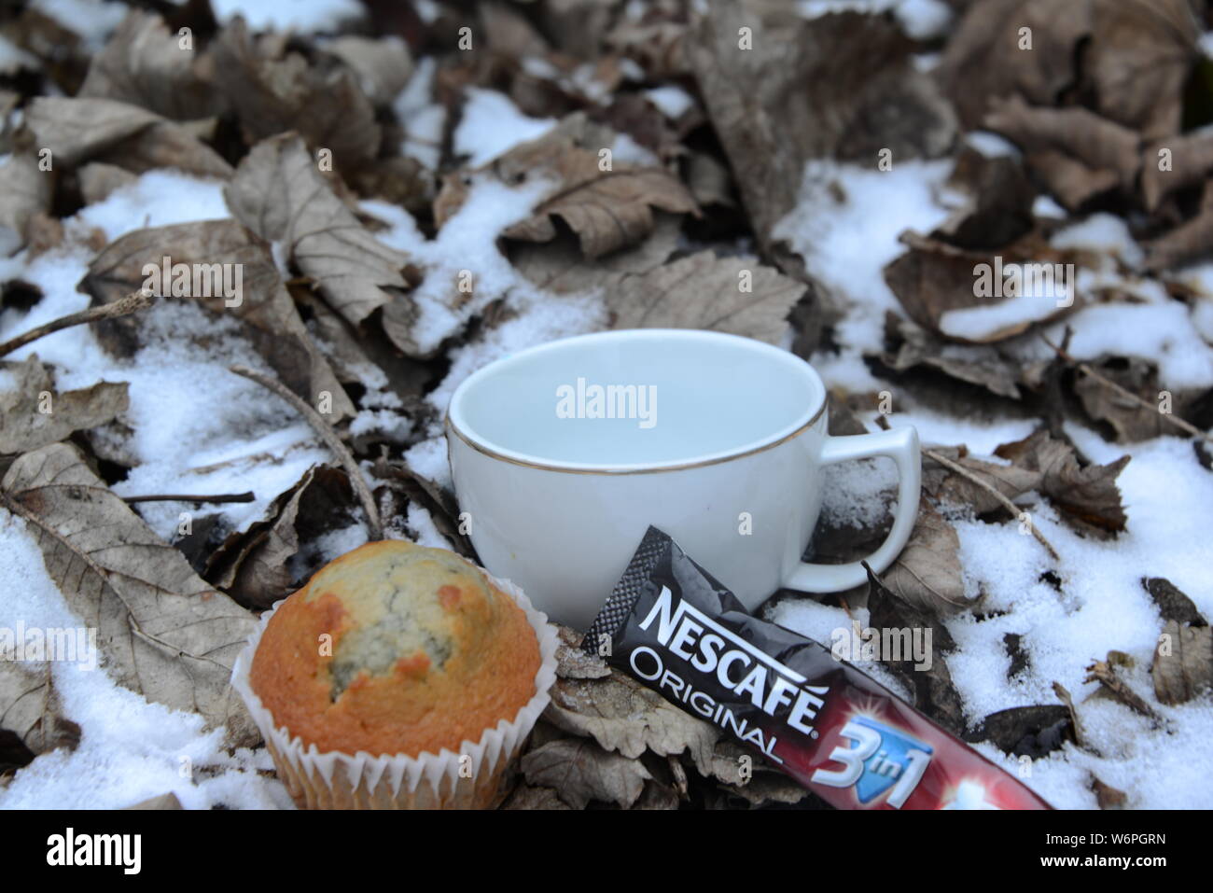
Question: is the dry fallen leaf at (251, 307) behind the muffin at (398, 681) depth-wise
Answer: Yes.

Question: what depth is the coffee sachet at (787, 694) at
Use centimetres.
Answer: About 35.8 cm.

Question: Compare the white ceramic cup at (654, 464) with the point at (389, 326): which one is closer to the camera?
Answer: The white ceramic cup at (654, 464).

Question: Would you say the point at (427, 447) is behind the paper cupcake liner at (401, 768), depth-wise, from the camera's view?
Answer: Yes.

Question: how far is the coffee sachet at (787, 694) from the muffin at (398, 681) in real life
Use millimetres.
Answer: About 87 mm.

